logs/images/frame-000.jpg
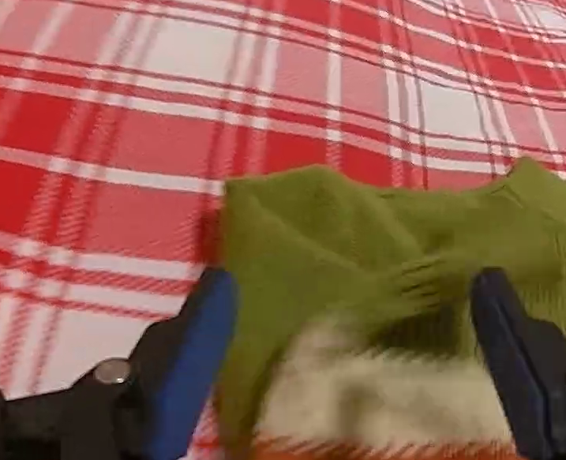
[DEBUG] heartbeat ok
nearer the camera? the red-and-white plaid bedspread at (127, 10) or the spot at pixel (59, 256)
The spot at pixel (59, 256).

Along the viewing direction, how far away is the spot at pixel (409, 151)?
24.4 cm.

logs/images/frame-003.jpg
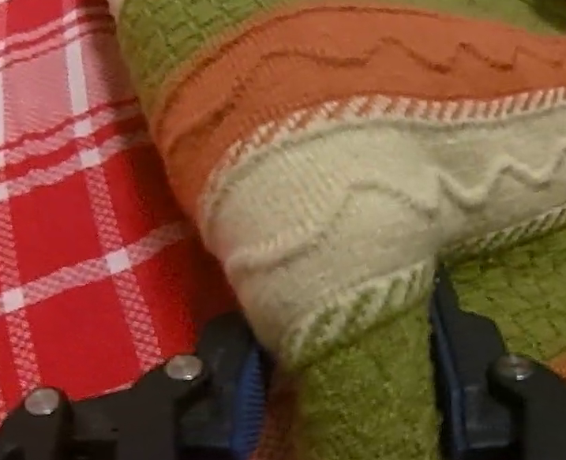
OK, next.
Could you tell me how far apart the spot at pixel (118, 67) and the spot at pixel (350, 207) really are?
13.5 cm.

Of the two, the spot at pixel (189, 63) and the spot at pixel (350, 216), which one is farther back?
The spot at pixel (189, 63).

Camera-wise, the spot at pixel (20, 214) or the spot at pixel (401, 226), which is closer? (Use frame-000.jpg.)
The spot at pixel (20, 214).

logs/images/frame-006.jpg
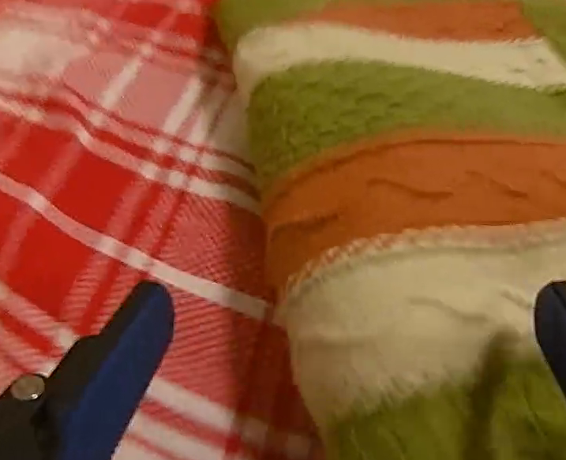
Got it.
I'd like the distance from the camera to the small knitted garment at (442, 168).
13.6 cm.

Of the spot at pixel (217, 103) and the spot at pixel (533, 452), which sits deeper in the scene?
The spot at pixel (217, 103).

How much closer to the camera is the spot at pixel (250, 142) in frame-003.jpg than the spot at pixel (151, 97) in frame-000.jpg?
11.2 cm.

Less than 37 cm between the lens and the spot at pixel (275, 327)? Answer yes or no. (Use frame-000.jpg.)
Yes.

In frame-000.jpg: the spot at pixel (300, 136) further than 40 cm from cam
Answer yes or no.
No.

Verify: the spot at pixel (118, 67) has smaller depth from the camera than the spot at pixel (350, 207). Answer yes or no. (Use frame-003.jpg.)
No.

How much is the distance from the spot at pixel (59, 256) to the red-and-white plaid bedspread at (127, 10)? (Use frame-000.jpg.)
15.1 cm.

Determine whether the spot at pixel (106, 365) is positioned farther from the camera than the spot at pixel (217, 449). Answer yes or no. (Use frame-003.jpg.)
Yes.

